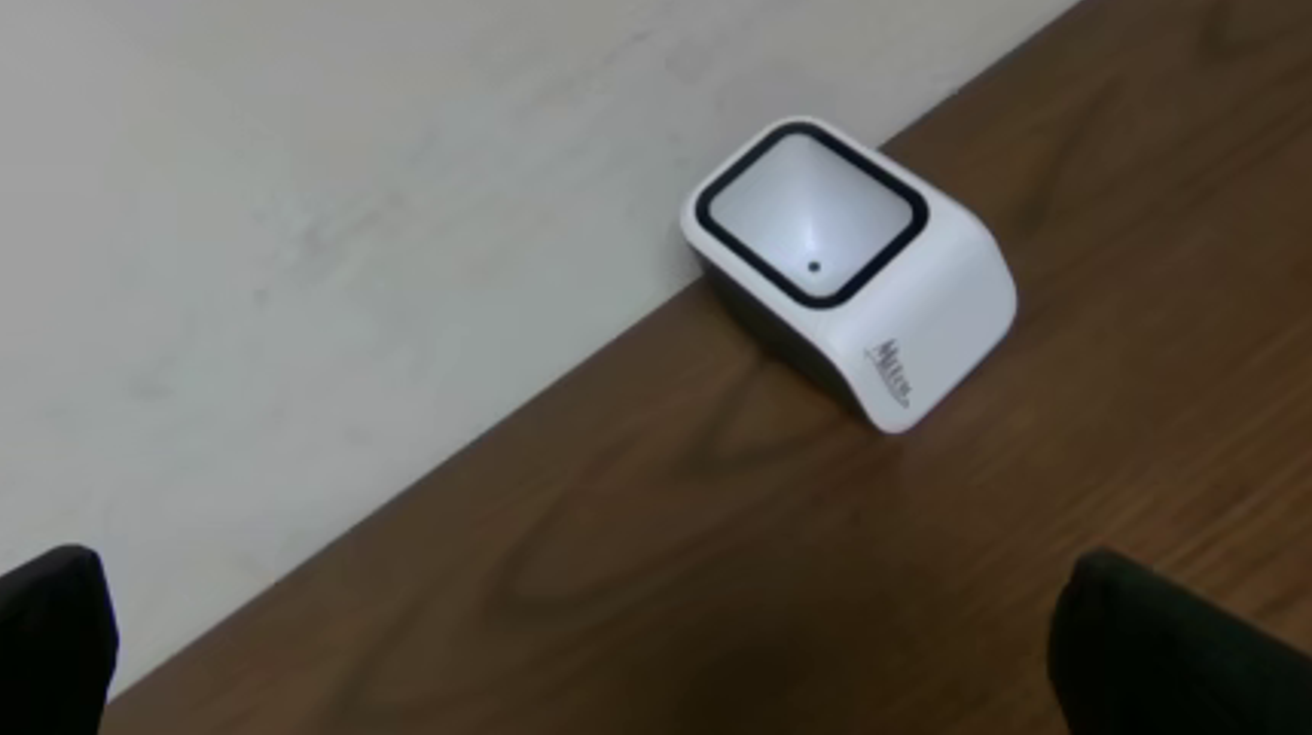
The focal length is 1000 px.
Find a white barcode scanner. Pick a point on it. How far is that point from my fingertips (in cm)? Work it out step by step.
Where the fingertips would meet: pixel (564, 604), depth ≈ 9.5 cm
White barcode scanner: pixel (855, 266), depth ≈ 40.6 cm
Forward = object depth - fingertip depth = 40.6 - 9.5 = 31.1 cm
Right of the fingertips ≈ 11.6 cm
Down from the fingertips ≈ -2.8 cm
Total distance = sqrt(forward^2 + right^2 + down^2) = sqrt(31.1^2 + 11.6^2 + (-2.8)^2) = 33.3 cm
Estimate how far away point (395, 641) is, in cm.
45.7
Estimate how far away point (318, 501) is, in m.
0.510
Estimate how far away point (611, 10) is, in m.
0.455
